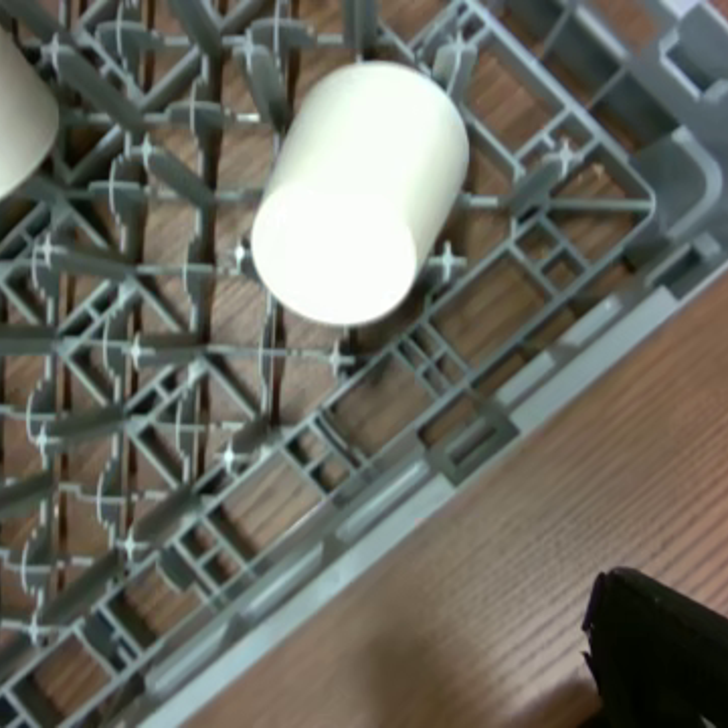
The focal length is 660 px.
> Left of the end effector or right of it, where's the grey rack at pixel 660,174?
Right
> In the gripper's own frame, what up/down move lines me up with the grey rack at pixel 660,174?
3cm up
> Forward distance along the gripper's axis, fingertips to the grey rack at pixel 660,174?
21cm
